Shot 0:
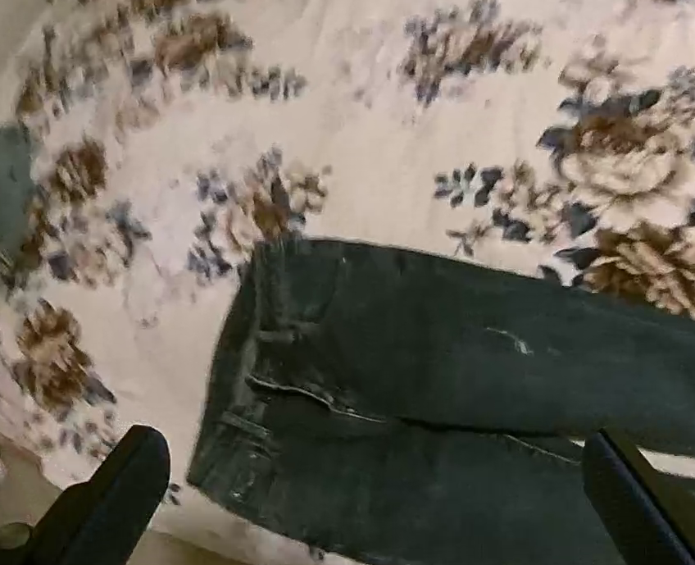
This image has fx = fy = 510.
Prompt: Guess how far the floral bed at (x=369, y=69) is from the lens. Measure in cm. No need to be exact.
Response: The floral bed at (x=369, y=69) lies at roughly 67 cm from the camera.

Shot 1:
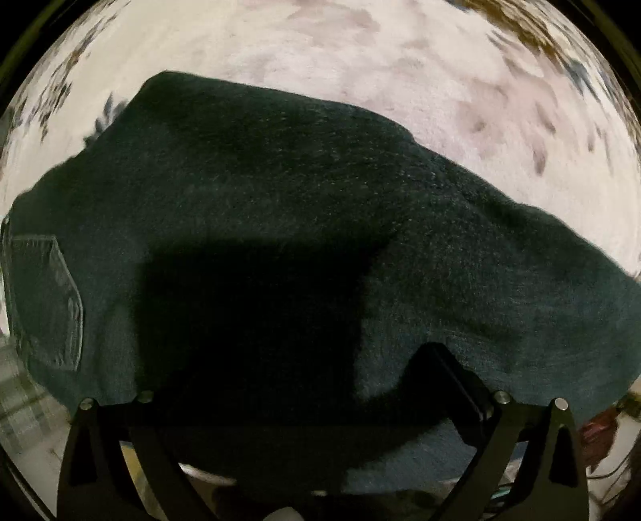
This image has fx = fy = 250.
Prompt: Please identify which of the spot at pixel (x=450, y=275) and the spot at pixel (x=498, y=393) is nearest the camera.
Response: Comparing the spot at pixel (x=450, y=275) with the spot at pixel (x=498, y=393), the nearer to the camera is the spot at pixel (x=498, y=393).

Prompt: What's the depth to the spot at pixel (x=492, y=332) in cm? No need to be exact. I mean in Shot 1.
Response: In camera coordinates, the spot at pixel (x=492, y=332) has a depth of 9 cm.

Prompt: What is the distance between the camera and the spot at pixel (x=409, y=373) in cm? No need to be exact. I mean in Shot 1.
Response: The camera is separated from the spot at pixel (x=409, y=373) by 9 cm.

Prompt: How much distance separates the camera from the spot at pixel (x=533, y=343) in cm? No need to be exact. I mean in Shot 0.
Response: As far as I can tell, the spot at pixel (x=533, y=343) is 49 cm from the camera.

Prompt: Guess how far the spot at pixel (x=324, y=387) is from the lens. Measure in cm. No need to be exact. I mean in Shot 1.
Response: The depth of the spot at pixel (x=324, y=387) is 8 cm.

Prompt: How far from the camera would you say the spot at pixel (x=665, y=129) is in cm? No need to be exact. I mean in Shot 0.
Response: Seen from the camera, the spot at pixel (x=665, y=129) lies at a depth of 55 cm.

